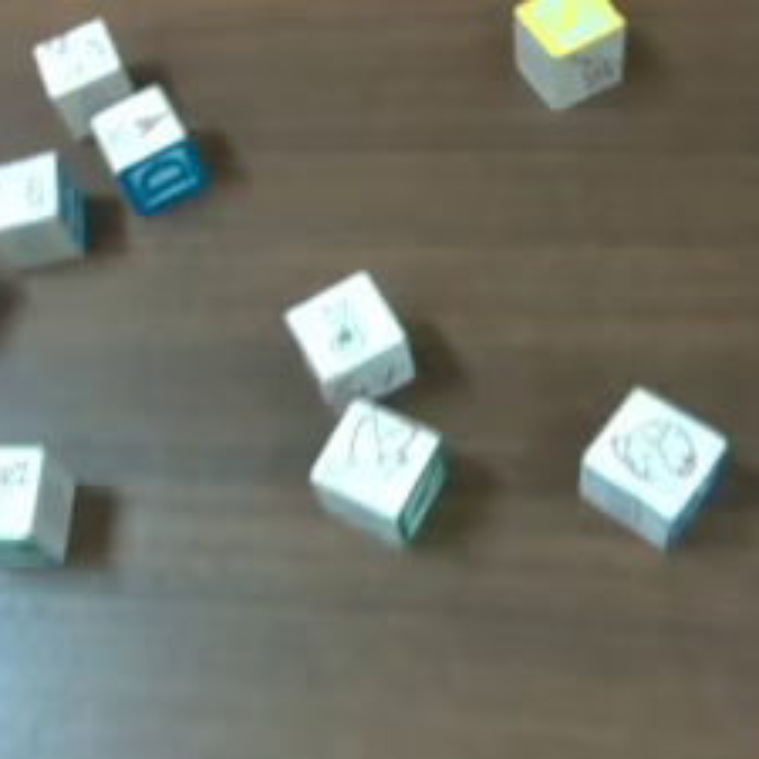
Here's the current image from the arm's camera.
Input: If the aim is to nudge the small white wooden letter cube at pixel (656, 457) so it ends up nearer the pale cube at pixel (349, 332), should the gripper contact the small white wooden letter cube at pixel (656, 457) on its left or right side from the camera's perspective?
Output: right
Input: If the camera image is displayed rotated a half-turn, which side, left or right, would the small white wooden letter cube at pixel (656, 457) be on relative to the pale cube at pixel (349, 332)?
Output: left
Input: If the image is revealed gradually from the bottom up, which of the small white wooden letter cube at pixel (656, 457) or the pale cube at pixel (349, 332) appears last?
Output: the pale cube
